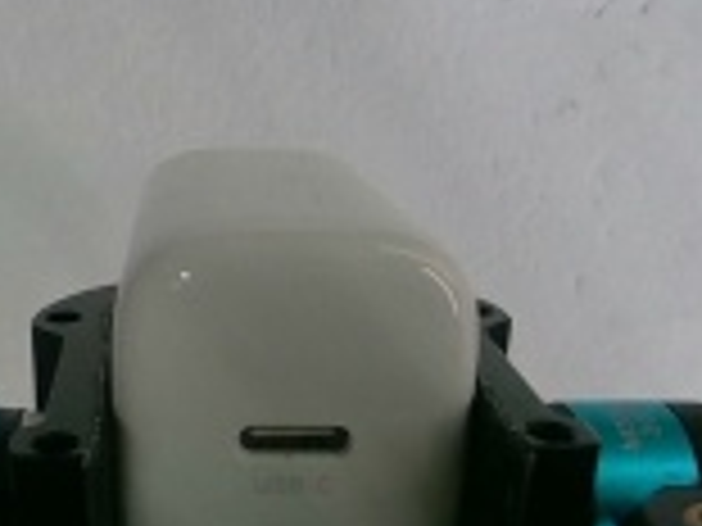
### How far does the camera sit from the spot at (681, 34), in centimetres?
22.8

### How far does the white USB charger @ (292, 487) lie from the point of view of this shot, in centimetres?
8.6

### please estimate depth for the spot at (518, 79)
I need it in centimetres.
21.7

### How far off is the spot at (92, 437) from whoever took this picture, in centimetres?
7.7

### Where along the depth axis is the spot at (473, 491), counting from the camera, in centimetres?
9.0

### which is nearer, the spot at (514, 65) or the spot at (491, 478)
spot at (491, 478)

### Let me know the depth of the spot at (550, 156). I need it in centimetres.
22.1

